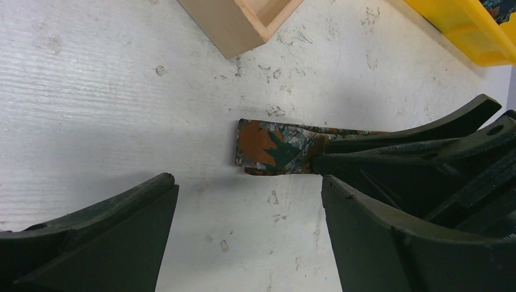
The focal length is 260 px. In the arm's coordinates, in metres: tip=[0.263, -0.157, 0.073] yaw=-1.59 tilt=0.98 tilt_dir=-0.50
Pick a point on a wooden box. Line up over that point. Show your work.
Wooden box: at (239, 22)
Where the gripper would land: (203, 166)
Offset right in the image ≈ 0.003 m
Offset up in the image ≈ 0.094 m
Image right, in the arm's axes = (cos(yaw), sin(yaw)) = (cos(-1.59), sin(-1.59)) = (-0.019, -1.000)
Image up, in the arm's axes = (-sin(yaw), cos(yaw)) = (1.000, -0.019)
Move = offset right × image right + offset up × image up = 0.003 × (-0.019, -1.000) + 0.094 × (1.000, -0.019) = (0.094, -0.005) m
Target = tip + move = (0.263, -0.157) + (0.094, -0.005) = (0.357, -0.162) m
Length of the move = √(0.094² + (-0.005)²) = 0.094 m
Lined up before the move (within 0.02 m)? 0.094 ≥ 0.02, so no
